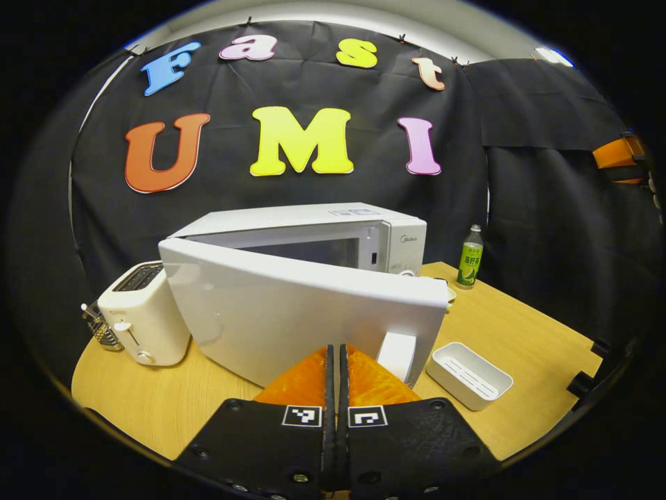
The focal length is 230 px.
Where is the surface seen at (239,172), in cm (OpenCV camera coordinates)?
(-29.9, -27.9, 62.3)

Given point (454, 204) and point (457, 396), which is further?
point (454, 204)

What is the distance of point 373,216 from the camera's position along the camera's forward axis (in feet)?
1.205

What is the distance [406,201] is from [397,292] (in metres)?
0.758

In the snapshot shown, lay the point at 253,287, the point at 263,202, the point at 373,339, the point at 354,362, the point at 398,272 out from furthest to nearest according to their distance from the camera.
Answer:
1. the point at 263,202
2. the point at 398,272
3. the point at 253,287
4. the point at 373,339
5. the point at 354,362

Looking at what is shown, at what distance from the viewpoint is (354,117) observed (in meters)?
0.693

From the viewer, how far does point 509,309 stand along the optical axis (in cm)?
42.9

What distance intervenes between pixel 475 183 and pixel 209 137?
1.097 m

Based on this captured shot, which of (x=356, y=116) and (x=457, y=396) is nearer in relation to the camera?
(x=457, y=396)

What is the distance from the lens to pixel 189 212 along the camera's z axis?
1.904 ft

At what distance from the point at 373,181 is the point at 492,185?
0.604 meters

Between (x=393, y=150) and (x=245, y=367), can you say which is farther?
(x=393, y=150)

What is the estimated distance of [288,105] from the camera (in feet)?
2.009

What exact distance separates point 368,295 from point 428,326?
46 millimetres

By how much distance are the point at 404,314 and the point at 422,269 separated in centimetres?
66.7

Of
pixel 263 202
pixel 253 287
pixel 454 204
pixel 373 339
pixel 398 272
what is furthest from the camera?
pixel 454 204

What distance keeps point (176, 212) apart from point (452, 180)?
1.063m

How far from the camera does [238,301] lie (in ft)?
0.586

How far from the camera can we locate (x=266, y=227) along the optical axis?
0.296 metres

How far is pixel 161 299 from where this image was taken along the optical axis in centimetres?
28.2

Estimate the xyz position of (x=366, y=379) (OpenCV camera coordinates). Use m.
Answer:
(0.016, 0.074, 0.093)

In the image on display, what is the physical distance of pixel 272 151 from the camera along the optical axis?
64.7 cm

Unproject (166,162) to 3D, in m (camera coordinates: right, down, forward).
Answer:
(-0.534, -0.314, 0.504)
